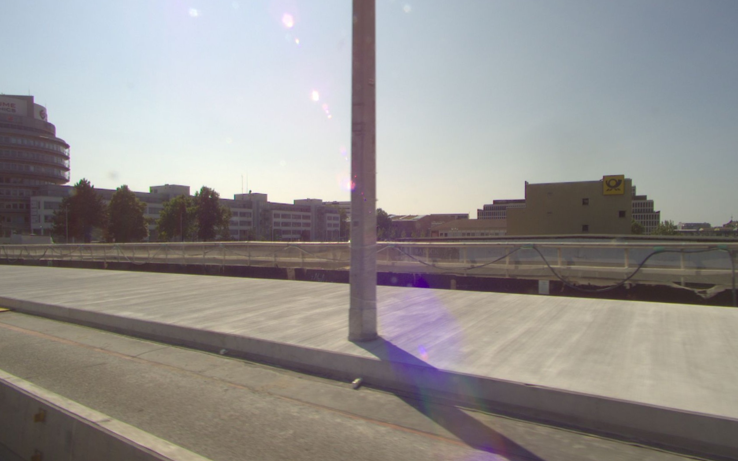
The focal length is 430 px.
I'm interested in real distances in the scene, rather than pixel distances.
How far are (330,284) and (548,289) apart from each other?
548cm

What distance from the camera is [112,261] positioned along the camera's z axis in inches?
794

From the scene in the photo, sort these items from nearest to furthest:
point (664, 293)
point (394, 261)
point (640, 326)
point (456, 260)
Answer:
point (640, 326) < point (664, 293) < point (456, 260) < point (394, 261)

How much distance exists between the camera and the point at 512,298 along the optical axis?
28.6 feet

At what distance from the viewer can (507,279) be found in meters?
10.0

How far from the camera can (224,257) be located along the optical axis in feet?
51.7

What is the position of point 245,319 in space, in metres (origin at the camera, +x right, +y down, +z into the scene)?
(-2.07, 1.43, 7.29)

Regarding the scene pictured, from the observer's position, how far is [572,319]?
664 centimetres

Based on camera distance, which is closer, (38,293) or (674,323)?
(674,323)

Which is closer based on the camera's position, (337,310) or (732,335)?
(732,335)

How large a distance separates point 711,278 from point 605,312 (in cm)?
264

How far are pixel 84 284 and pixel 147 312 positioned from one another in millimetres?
6544

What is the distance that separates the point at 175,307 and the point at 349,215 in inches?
188

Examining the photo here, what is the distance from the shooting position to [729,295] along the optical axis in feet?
25.3

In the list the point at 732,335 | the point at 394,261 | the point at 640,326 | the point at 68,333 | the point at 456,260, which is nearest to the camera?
the point at 732,335

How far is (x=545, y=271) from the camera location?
31.3 feet

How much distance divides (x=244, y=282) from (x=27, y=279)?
835 centimetres

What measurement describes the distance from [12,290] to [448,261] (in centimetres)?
1183

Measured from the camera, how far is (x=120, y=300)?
9610 mm

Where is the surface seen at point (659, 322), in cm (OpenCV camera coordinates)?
(432, 132, 630)

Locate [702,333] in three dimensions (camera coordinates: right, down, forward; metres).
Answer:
(4.44, 1.32, 5.61)

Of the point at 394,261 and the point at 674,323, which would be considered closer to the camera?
the point at 674,323

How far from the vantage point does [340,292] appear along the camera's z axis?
33.1 feet
